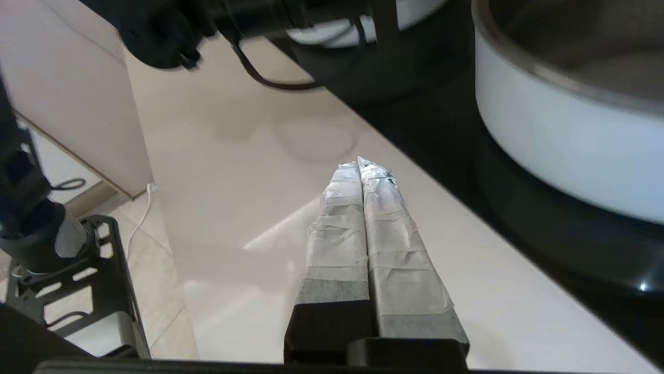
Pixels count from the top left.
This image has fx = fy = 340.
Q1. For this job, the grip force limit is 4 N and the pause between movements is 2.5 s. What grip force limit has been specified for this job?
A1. 4 N

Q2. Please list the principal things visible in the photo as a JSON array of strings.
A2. ["gripper fingers wrapped in tape", "white pot", "black glossy surface", "pale counter", "black robotic parts", "cable", "tiled floor"]

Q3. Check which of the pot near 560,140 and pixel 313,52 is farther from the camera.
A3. Pixel 313,52.

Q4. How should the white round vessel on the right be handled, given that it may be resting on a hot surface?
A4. Carefully, keeping it level

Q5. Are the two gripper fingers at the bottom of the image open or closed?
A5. Closed or nearly closed

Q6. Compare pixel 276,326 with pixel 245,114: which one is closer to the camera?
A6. Pixel 276,326.

